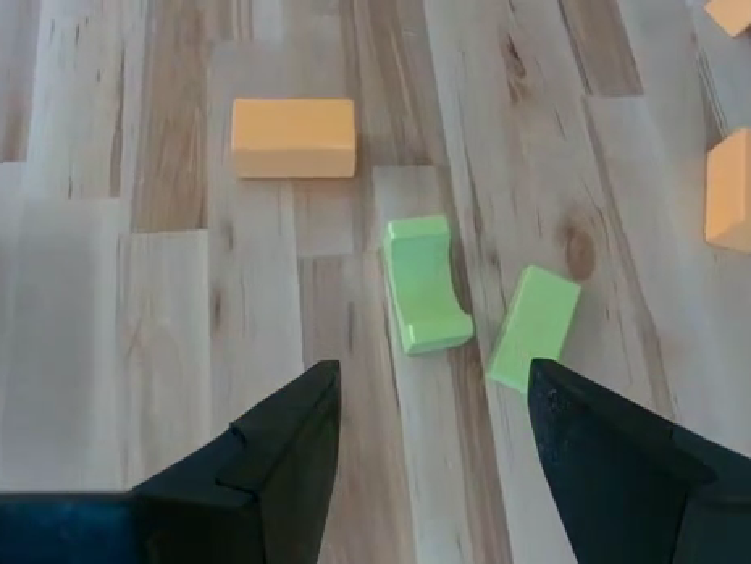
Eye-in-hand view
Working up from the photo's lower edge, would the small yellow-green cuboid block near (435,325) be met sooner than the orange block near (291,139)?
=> yes
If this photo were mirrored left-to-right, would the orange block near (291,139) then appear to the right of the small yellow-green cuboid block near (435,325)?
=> yes
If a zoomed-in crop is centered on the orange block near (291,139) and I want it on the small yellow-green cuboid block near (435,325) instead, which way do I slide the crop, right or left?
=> right
